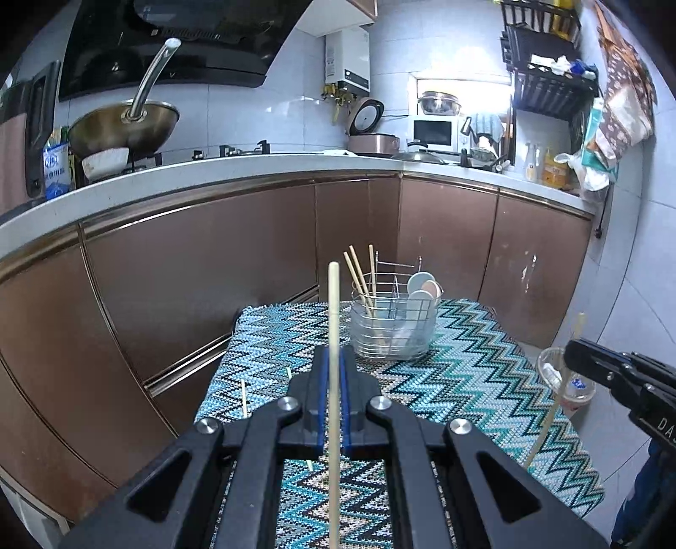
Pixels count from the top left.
From the viewpoint of this photo, the spot at pixel x=452, y=248 is 107.4 cm away.
The spot at pixel x=307, y=434 lies at a distance from the spot at pixel x=376, y=221 of about 99.5 cm.
The camera is separated from the spot at pixel x=308, y=294 by 77.2 cm.
The actual distance between the spot at pixel x=452, y=248 and the spot at pixel x=308, y=294 is close to 70.5 cm.
The distance from the camera to the spot at pixel x=453, y=486 is 5.0 cm.
From the lens, the spot at pixel x=393, y=221 is about 114.0 cm away.
The spot at pixel x=544, y=207 sits 75.0 cm from the camera.
